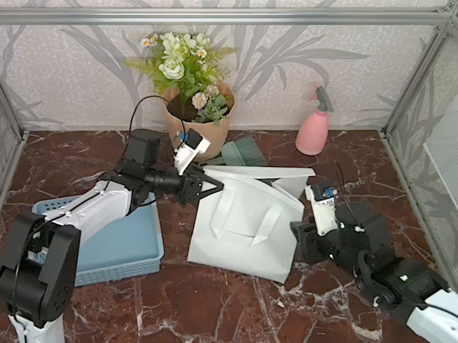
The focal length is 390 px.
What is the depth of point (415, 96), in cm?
113.8
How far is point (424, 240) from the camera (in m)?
0.99
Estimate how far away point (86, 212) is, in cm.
58.3
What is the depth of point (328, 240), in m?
0.67
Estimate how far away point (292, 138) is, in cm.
121.5
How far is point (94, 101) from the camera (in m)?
1.20
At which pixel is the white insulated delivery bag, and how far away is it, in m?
(244, 225), 0.867 m
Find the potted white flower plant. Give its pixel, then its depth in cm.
(188, 69), 94.3 cm
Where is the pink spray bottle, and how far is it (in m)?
(312, 139), 1.146 m
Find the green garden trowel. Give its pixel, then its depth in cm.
(245, 151), 116.0 cm
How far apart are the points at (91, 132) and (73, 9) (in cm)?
39.7
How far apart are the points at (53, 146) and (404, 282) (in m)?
0.99
